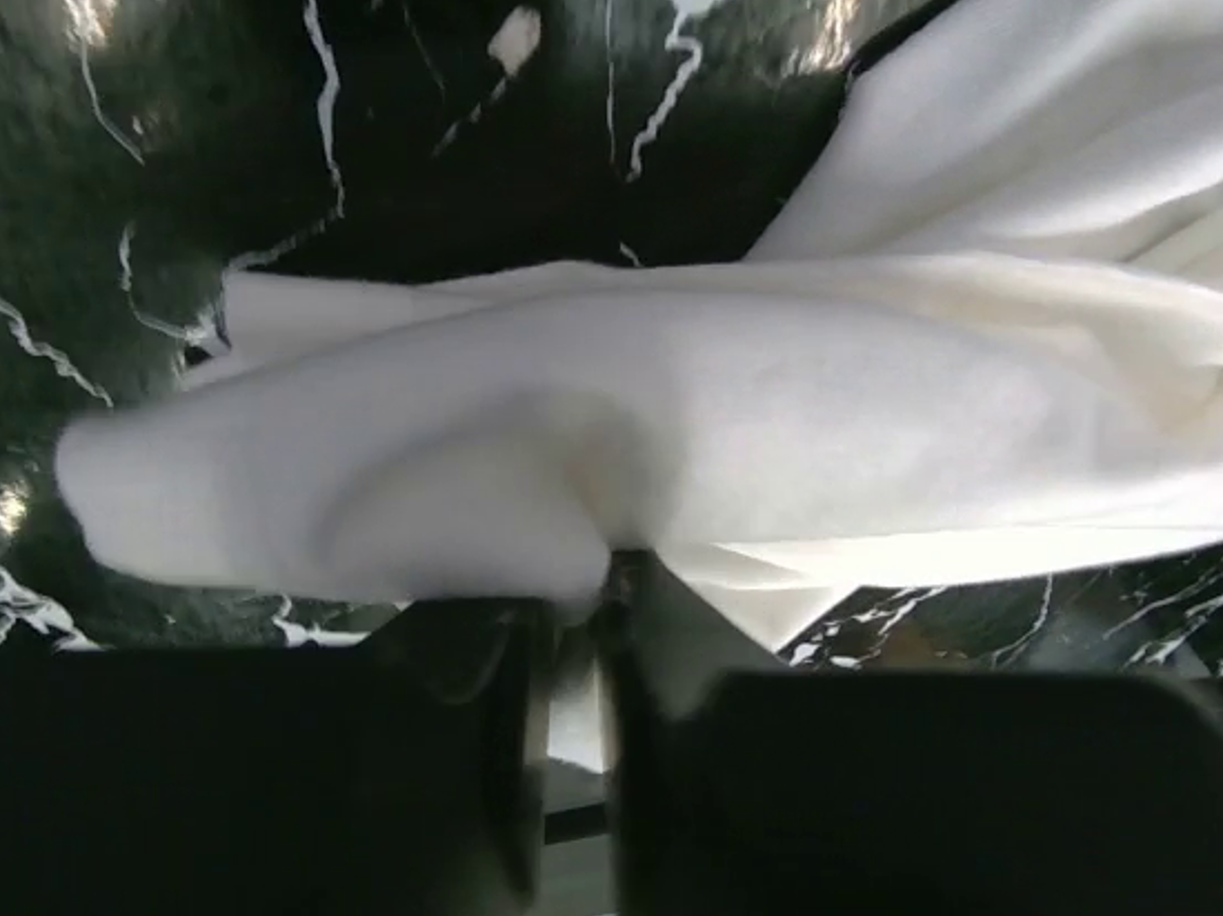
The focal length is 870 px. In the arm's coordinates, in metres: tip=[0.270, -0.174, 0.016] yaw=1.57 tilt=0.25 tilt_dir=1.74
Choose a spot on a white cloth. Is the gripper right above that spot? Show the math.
White cloth: pixel (997, 356)
Spot straight below the gripper: (567, 478)
Error right in the picture ≈ 0.054 m
Error up in the picture ≈ 0.041 m
Picture right, in the arm's axes = (cos(yaw), sin(yaw)) = (cos(1.57), sin(1.57)) = (0.001, 1.000)
Picture up, in the arm's axes = (-sin(yaw), cos(yaw)) = (-1.000, 0.001)
Move = error right × picture right + error up × picture up = 0.054 × (0.001, 1.000) + 0.041 × (-1.000, 0.001) = (-0.041, 0.054) m
New position = tip + move = (0.270, -0.174) + (-0.041, 0.054) = (0.229, -0.120) m
Length of the move = √((-0.041)² + 0.054²) = 0.068 m
Lined up (within 0.02 m)? 0.068 ≥ 0.02, so no
